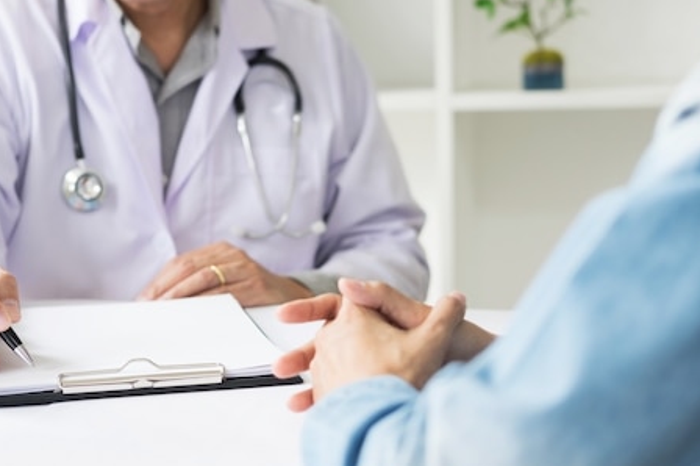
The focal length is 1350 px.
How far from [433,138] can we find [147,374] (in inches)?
80.8

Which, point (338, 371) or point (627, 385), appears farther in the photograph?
point (338, 371)

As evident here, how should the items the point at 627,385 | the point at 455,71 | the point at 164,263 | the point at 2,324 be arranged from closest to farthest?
the point at 627,385 < the point at 2,324 < the point at 164,263 < the point at 455,71

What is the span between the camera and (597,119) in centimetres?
304

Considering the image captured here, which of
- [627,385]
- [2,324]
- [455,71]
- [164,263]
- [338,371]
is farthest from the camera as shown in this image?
[455,71]

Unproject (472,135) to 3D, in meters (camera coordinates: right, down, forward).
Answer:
(0.27, -0.22, 3.00)

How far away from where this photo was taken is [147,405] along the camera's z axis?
109 cm

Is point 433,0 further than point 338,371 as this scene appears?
Yes

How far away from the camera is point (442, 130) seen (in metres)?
2.72

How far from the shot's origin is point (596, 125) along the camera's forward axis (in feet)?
9.97

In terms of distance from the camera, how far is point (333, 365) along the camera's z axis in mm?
840

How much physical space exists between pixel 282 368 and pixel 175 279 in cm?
54

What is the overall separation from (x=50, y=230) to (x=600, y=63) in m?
1.61

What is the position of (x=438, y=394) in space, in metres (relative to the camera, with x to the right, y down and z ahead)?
(0.04, 0.07, 0.61)

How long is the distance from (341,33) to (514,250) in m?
1.24

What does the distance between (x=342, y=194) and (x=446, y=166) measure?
0.84 meters

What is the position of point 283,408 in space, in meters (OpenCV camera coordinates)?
(-0.05, 0.14, 1.07)

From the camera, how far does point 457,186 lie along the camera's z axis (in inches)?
110

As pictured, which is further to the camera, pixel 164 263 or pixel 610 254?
pixel 164 263

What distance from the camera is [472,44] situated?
3.05m

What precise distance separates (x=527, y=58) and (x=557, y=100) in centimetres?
14

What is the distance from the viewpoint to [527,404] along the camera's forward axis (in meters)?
0.55

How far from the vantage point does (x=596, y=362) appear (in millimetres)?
539
